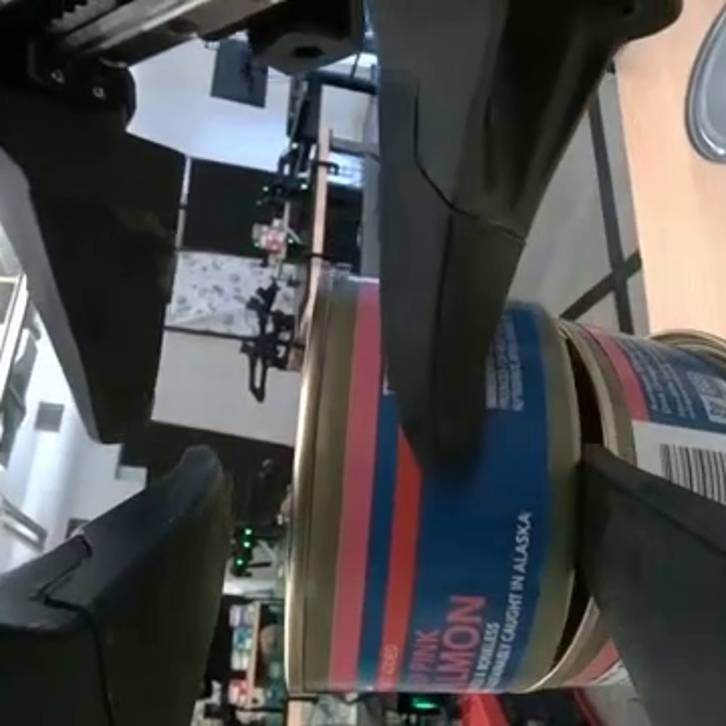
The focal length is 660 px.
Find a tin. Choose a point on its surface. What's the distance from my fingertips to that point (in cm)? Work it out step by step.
Where the fingertips would meet: pixel (399, 483), depth ≈ 11.0 cm
Tin: pixel (428, 555), depth ≈ 9.7 cm
Forward = object depth - fingertip depth = 9.7 - 11.0 = -1.3 cm
Right of the fingertips ≈ 0.3 cm
Down from the fingertips ≈ 0.9 cm
Total distance = sqrt(forward^2 + right^2 + down^2) = sqrt((-1.3)^2 + 0.3^2 + 0.9^2) = 1.6 cm
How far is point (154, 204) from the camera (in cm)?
15.1
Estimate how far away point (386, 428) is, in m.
0.097
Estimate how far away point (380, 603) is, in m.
0.099
